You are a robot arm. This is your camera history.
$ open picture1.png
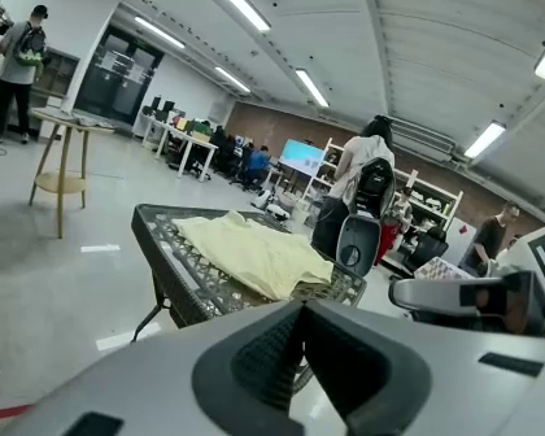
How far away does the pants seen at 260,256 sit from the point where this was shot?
22.4 inches
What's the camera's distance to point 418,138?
118.4 inches
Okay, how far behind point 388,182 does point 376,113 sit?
92.6 inches
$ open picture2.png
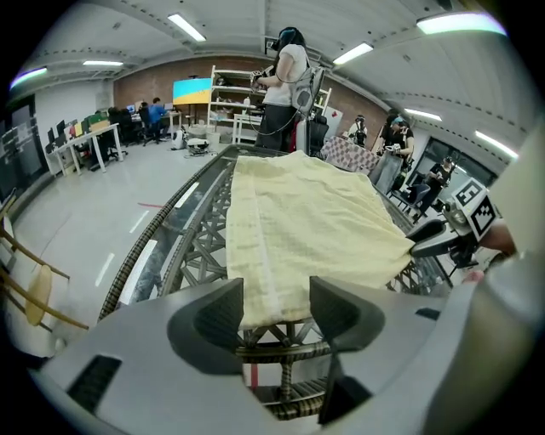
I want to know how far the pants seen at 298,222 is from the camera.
7.1 inches
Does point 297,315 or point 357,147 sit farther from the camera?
Point 357,147
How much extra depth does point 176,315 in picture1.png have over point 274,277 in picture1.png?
5.0 inches
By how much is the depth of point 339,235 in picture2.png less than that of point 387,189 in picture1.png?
39.4 inches
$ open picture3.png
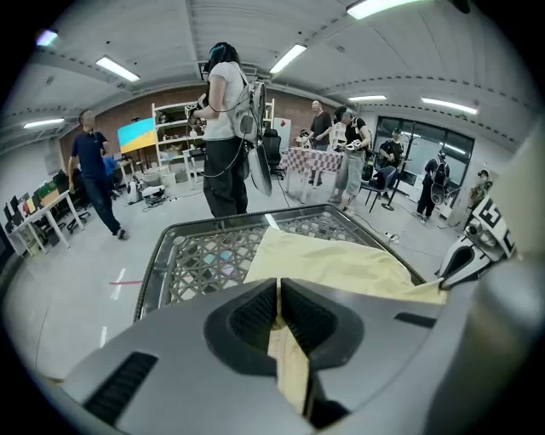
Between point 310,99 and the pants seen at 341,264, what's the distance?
203.8 inches
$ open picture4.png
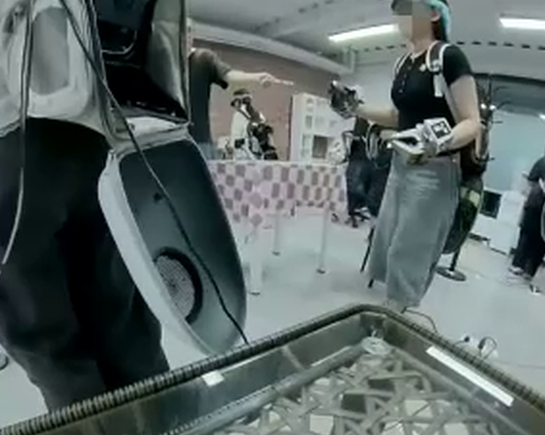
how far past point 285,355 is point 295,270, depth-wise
79.3 inches
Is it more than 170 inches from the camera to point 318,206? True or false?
False
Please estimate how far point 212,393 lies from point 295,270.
82.8 inches
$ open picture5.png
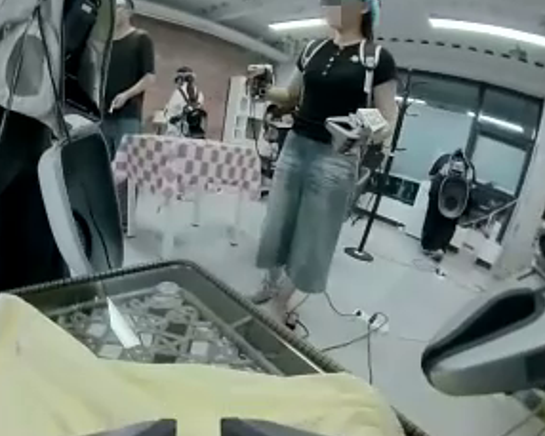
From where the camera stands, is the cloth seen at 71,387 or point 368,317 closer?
The cloth seen at 71,387
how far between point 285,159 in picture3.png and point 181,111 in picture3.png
118.7 inches
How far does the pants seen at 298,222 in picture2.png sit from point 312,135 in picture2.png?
129.3 inches
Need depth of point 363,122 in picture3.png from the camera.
49.0 inches
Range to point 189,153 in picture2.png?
80.5 inches
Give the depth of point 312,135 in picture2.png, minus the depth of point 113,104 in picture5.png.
33.3 inches
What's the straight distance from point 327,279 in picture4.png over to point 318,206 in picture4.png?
21.7 inches
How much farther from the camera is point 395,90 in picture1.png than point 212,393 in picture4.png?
88.2 inches
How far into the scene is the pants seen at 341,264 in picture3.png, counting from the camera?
9.7 inches
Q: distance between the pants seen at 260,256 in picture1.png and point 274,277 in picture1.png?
3.6 inches
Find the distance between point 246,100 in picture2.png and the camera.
96.6 inches
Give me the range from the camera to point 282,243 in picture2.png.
5.7 inches
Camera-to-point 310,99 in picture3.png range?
131.5 inches
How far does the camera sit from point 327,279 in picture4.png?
84.6 inches
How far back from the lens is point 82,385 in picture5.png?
6.3 inches
